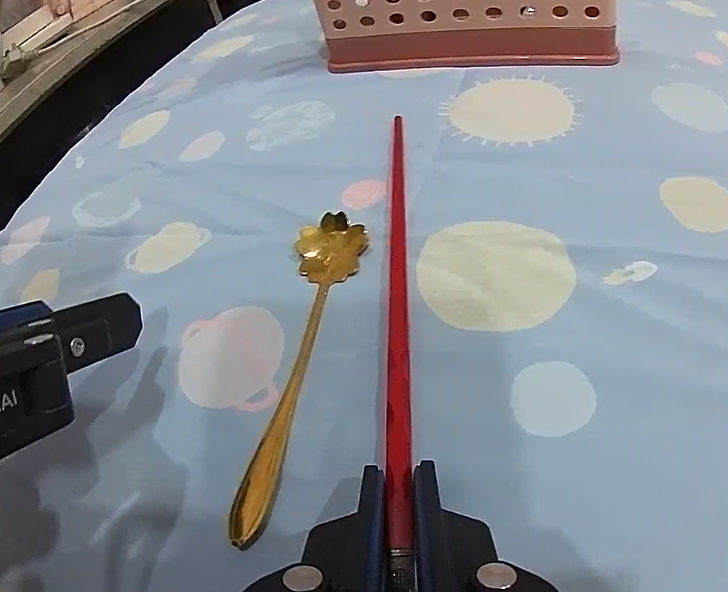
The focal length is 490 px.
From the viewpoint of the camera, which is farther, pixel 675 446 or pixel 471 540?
pixel 675 446

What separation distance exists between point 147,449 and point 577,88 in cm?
25.8

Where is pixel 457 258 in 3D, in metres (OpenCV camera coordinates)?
(0.032, -0.013, 0.169)

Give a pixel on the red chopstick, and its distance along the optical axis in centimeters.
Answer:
(397, 304), 15.8 centimeters

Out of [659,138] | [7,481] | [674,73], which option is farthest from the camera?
[674,73]

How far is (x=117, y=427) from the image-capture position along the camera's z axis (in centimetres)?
15.9

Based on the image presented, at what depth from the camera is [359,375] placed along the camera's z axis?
14.8cm

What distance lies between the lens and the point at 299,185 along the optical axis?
221mm

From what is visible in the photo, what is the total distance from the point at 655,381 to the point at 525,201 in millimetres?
87

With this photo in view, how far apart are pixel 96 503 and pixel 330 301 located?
109 mm

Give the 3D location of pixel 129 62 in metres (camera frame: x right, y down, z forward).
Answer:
(-0.330, -0.335, 0.583)

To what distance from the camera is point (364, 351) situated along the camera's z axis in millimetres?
154

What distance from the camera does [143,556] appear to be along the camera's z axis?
125mm

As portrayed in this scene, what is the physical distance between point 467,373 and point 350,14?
23.9 cm

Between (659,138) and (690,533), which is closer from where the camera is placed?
(690,533)

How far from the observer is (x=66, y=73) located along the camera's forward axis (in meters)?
0.39

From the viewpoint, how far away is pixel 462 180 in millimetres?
196

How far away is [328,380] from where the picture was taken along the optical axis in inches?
5.90
